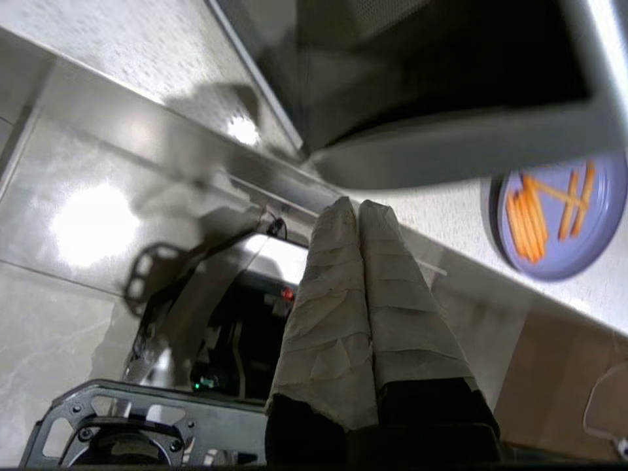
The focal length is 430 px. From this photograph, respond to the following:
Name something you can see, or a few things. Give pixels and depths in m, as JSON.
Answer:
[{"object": "plate", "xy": [562, 215], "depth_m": 0.521}]

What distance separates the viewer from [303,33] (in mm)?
376

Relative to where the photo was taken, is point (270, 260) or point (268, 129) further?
point (270, 260)

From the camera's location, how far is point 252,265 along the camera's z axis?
1027 mm

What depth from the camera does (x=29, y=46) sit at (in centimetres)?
31.4

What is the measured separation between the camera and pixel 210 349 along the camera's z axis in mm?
1021

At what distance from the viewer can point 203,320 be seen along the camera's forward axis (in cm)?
100.2

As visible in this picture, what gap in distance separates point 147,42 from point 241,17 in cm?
8.0

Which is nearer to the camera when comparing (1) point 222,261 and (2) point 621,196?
(2) point 621,196

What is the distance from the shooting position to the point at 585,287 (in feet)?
1.846

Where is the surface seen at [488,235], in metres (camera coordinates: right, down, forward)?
(0.201, 0.001, 0.489)

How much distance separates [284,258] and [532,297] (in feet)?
2.029

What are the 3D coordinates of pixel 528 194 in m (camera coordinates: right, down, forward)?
(0.251, -0.048, 0.495)

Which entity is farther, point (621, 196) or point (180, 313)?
point (180, 313)

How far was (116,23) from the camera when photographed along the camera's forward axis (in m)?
0.321

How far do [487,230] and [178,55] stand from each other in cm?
36.7

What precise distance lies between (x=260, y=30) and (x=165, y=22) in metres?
0.076

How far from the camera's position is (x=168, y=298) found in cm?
99.2
